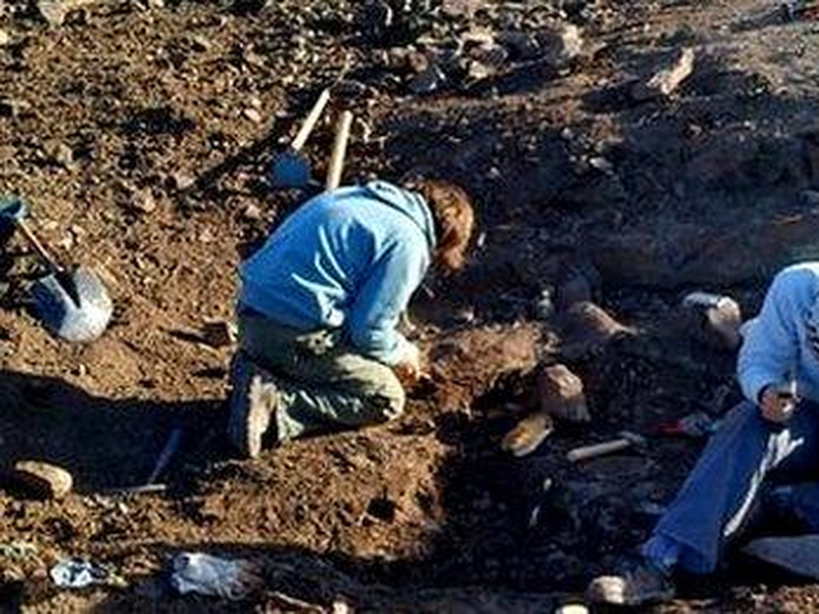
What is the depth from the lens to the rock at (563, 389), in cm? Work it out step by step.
Edges: (562, 364), (562, 419)
Real span across the line of sight ~ 23.0 cm
Span in the image = 419 - 364 = 55 px
Focal length ~ 1790 px
Depth = focal length * real span / span in the image = 1790 * 23.0 / 55 = 748.5 cm
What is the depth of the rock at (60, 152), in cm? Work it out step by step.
Edges: (41, 145), (74, 159)
Real span across the line of sight ~ 17.6 cm
Span in the image = sqrt((74 - 41)**2 + (159 - 145)**2) = 36 px
Depth = focal length * real span / span in the image = 1790 * 17.6 / 36 = 875.1 cm
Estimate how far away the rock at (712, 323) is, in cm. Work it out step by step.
Edges: (681, 305), (740, 305)
Real span across the line of sight ~ 25.4 cm
Span in the image = 740 - 681 = 59 px
Depth = focal length * real span / span in the image = 1790 * 25.4 / 59 = 770.6 cm
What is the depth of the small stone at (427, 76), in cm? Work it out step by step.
Edges: (411, 91), (441, 68)
Real span across the line of sight ~ 20.1 cm
Span in the image = sqrt((441 - 411)**2 + (91 - 68)**2) = 38 px
Depth = focal length * real span / span in the image = 1790 * 20.1 / 38 = 946.8 cm
